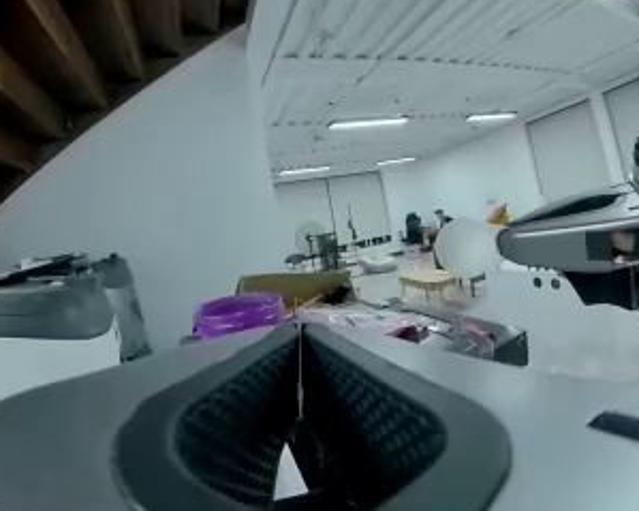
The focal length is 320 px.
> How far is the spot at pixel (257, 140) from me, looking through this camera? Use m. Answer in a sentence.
The depth of the spot at pixel (257, 140) is 2.00 m.
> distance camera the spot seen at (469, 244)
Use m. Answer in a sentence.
Looking through the camera, the spot seen at (469, 244) is about 0.24 m away.
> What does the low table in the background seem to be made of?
It seems to be made of light-coloured wood.
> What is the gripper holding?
Nothing that can be seen.
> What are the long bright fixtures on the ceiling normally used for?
They are normally used to light the room.
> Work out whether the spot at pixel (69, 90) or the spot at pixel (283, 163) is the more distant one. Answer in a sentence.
As for the spot at pixel (69, 90) and the spot at pixel (283, 163), the farther away is the spot at pixel (283, 163).
